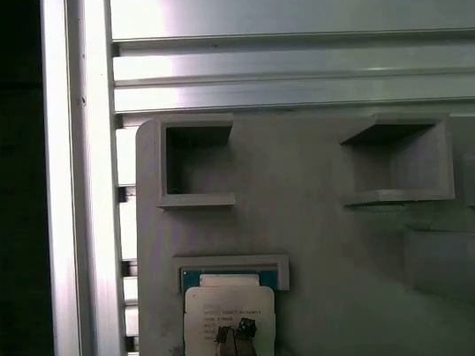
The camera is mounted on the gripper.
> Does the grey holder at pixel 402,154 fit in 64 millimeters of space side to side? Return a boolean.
true
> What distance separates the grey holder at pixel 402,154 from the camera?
17.4 centimeters
